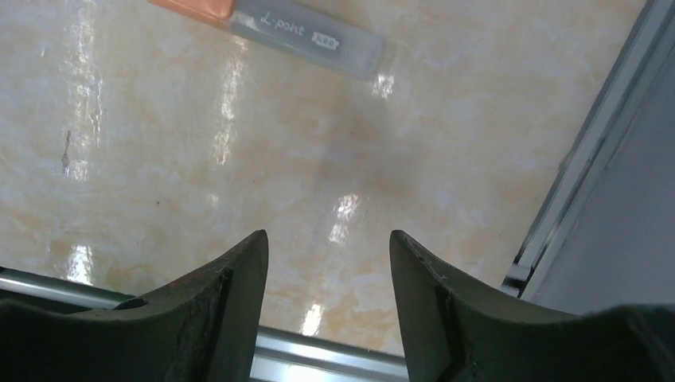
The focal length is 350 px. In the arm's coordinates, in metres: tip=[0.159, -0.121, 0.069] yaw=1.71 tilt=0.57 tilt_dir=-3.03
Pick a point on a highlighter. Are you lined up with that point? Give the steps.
Highlighter: pixel (275, 23)
Where the gripper would land: (328, 196)
Error right in the picture ≈ -0.028 m
Error up in the picture ≈ 0.095 m
Picture right, in the arm's axes = (cos(yaw), sin(yaw)) = (cos(1.71), sin(1.71)) = (-0.139, 0.990)
Picture up, in the arm's axes = (-sin(yaw), cos(yaw)) = (-0.990, -0.139)
Move = error right × picture right + error up × picture up = -0.028 × (-0.139, 0.990) + 0.095 × (-0.990, -0.139) = (-0.090, -0.041) m
Target = tip + move = (0.159, -0.121) + (-0.090, -0.041) = (0.069, -0.162) m
Length of the move = √((-0.090)² + (-0.041)²) = 0.099 m
Lined up (within 0.02 m)? 0.099 ≥ 0.02, so no
